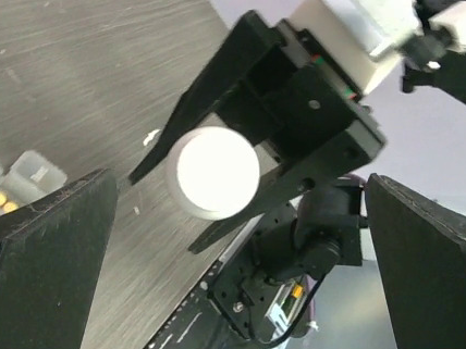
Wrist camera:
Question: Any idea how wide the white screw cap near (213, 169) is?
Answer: It measures about 46 mm.

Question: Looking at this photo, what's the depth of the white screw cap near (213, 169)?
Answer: Maybe 207 mm.

